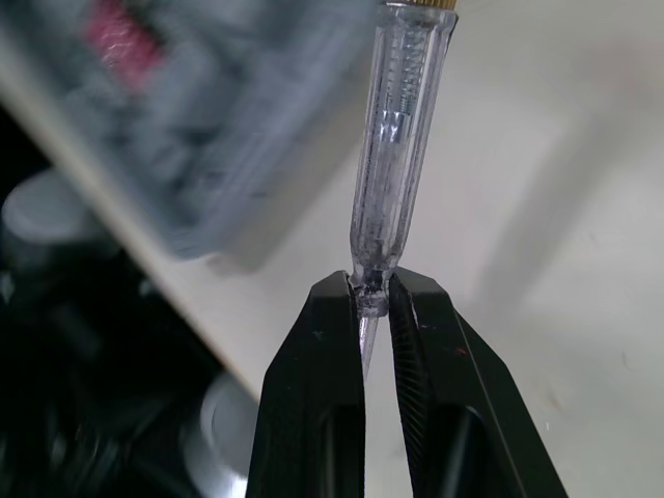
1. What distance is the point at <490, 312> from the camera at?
It's about 4.9 inches away.
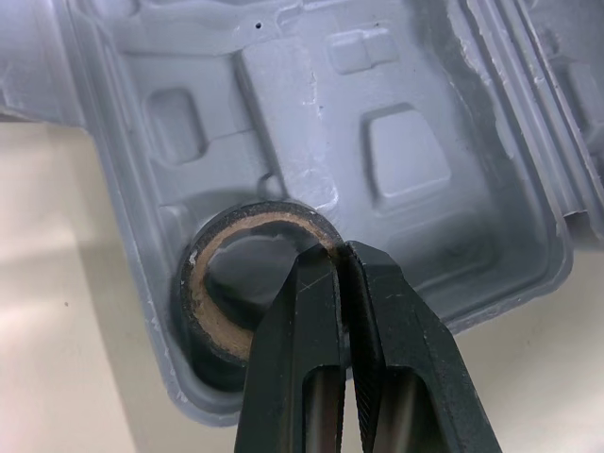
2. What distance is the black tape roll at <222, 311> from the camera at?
It's about 3.8 inches away.
